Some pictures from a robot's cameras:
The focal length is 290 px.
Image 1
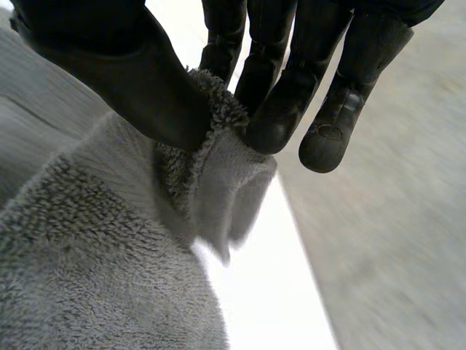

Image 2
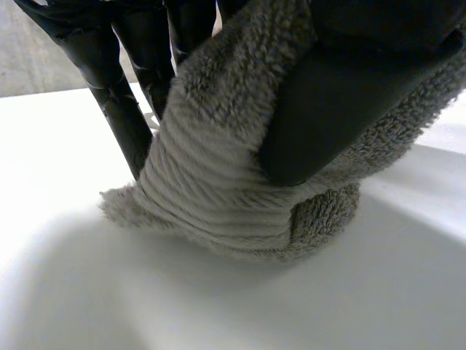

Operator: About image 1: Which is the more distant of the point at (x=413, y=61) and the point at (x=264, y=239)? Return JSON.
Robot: {"value": "point at (x=413, y=61)"}
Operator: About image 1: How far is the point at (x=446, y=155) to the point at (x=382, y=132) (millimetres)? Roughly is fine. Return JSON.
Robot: {"value_mm": 127}
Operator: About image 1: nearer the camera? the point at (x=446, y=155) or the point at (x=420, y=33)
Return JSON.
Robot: {"value": "point at (x=446, y=155)"}
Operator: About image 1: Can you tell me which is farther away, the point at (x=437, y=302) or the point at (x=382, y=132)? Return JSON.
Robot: {"value": "point at (x=382, y=132)"}
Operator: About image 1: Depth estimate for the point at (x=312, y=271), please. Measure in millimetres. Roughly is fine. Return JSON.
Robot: {"value_mm": 613}
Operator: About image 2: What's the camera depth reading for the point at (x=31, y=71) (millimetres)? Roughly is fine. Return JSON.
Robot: {"value_mm": 504}
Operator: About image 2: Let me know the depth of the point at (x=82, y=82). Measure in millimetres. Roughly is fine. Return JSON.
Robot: {"value_mm": 562}
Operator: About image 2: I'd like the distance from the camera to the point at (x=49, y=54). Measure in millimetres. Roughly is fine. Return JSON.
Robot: {"value_mm": 514}
